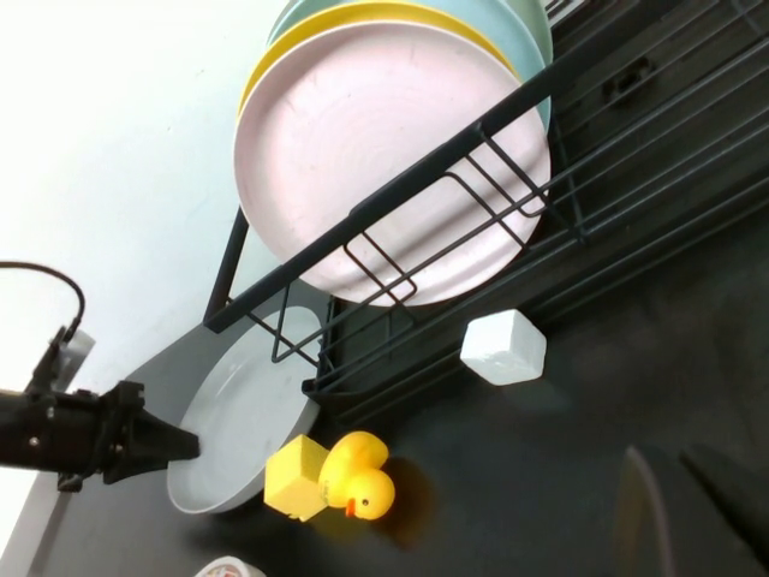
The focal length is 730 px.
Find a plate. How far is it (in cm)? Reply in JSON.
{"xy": [327, 131], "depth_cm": 43.6}
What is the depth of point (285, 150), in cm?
44.5
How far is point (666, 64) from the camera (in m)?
0.480
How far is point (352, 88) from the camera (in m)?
0.419
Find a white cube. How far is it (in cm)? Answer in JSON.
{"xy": [502, 348], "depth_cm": 40.6}
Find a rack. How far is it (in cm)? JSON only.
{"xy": [655, 84], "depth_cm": 48.1}
